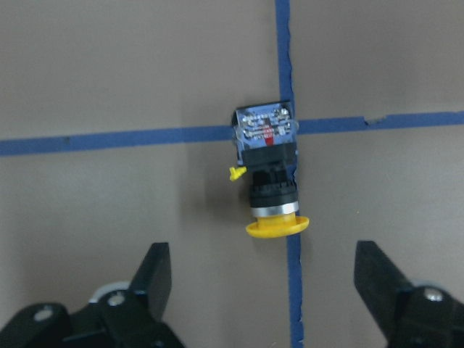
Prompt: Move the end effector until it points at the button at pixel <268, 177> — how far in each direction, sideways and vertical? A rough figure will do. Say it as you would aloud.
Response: One centimetre right and three centimetres up

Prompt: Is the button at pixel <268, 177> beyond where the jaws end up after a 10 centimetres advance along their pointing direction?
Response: No

